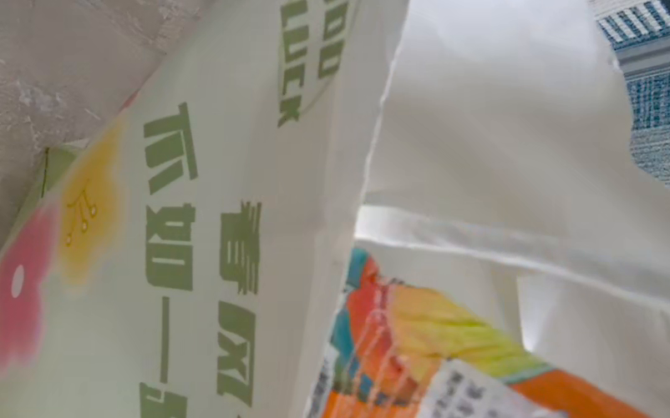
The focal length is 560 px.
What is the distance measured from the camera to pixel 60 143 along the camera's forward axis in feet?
0.978

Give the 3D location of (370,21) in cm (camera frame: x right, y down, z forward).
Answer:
(0.5, -2.8, 9.6)

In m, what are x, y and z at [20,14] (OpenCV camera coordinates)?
(-0.170, -0.098, 0.292)

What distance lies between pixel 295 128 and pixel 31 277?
0.135 metres

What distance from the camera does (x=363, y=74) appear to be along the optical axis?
92 mm

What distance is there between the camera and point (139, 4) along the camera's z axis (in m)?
0.347

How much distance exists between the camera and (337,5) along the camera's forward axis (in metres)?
0.100

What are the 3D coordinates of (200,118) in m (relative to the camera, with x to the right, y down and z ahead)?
(-0.030, -0.018, 0.119)

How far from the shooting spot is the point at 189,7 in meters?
0.374

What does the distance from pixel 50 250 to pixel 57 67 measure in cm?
17.1

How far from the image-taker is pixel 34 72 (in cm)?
29.4

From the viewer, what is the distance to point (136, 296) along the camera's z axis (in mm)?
124

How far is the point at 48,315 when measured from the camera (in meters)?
0.162

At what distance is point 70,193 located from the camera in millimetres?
167
